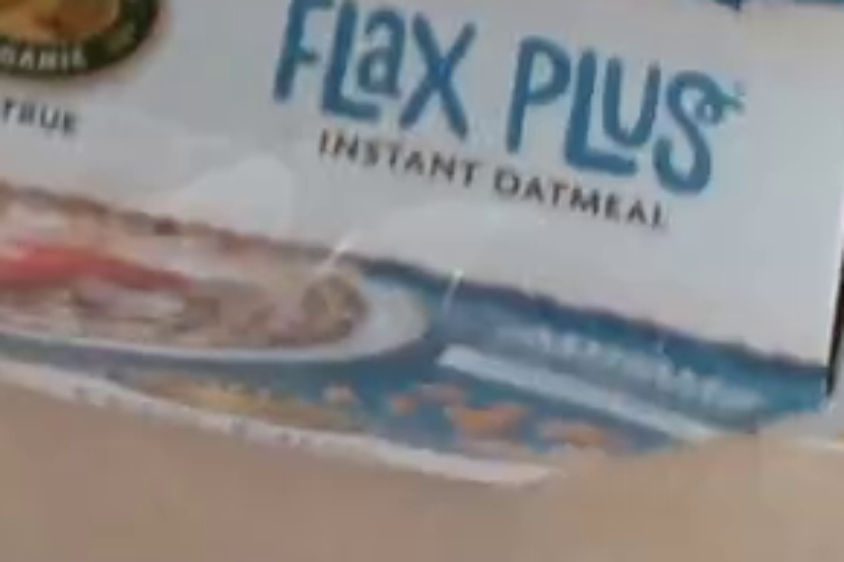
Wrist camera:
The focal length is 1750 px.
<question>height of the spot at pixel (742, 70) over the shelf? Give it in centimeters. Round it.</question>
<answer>around 20 centimetres</answer>
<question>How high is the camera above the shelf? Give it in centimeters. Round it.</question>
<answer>around 40 centimetres</answer>
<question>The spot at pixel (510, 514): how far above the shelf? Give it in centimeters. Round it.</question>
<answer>around 0 centimetres</answer>
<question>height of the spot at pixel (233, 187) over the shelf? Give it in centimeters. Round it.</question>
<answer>around 21 centimetres</answer>
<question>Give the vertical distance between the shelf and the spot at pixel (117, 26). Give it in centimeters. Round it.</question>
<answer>around 21 centimetres</answer>
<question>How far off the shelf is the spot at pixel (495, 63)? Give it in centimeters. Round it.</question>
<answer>around 21 centimetres</answer>
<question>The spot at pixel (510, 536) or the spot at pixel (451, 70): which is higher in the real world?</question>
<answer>the spot at pixel (451, 70)</answer>
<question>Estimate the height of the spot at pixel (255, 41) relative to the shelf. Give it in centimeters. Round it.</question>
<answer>around 21 centimetres</answer>
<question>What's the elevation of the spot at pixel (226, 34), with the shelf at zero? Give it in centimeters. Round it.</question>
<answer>around 21 centimetres</answer>
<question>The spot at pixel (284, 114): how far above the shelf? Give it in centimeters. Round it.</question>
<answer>around 21 centimetres</answer>
